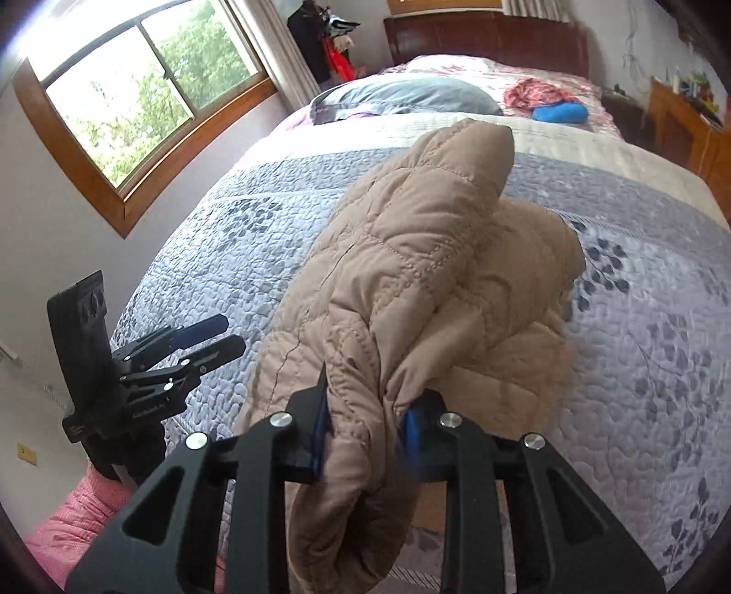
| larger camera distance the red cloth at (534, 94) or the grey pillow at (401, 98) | The red cloth |
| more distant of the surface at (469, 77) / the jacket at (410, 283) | The surface at (469, 77) |
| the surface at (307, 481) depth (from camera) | 2.7 inches |
